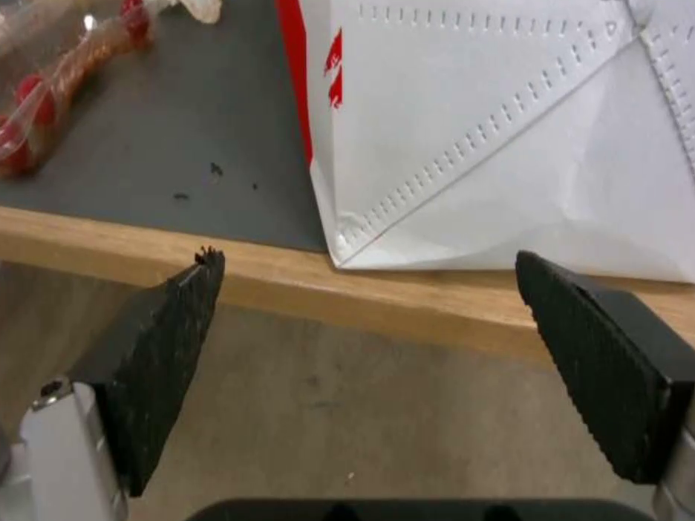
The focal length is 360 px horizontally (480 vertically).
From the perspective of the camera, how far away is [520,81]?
5.27 inches

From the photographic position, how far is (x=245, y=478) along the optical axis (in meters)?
0.854

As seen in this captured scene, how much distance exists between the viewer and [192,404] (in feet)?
3.110

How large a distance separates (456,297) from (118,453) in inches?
6.04

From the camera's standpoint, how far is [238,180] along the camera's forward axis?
0.818ft

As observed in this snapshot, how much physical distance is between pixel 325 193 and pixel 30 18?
1.138 feet

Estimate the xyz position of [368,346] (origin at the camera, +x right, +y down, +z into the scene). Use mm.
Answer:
(61, 184, 1030)

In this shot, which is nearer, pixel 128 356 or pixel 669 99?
pixel 128 356

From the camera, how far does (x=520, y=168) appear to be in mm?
150

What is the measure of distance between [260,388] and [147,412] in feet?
3.054

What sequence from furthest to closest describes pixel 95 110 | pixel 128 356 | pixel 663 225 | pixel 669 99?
pixel 95 110 → pixel 663 225 → pixel 669 99 → pixel 128 356

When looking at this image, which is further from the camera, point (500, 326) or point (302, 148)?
point (302, 148)

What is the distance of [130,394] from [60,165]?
250 millimetres

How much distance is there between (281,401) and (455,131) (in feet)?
2.915

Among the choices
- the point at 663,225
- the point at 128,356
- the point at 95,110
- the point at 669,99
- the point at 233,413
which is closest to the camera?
the point at 128,356

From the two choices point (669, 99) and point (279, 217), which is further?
point (279, 217)

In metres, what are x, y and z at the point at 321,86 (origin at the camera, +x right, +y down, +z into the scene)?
(-0.011, -0.056, 0.158)

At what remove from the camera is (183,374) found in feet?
0.331

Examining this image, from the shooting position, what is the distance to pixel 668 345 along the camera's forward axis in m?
0.078

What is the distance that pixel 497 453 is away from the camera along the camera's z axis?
87.4cm

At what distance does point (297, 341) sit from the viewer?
1.040 meters

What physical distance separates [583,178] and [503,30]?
59 mm

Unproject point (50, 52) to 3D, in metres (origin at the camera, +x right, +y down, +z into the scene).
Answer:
(-0.274, -0.145, 0.335)
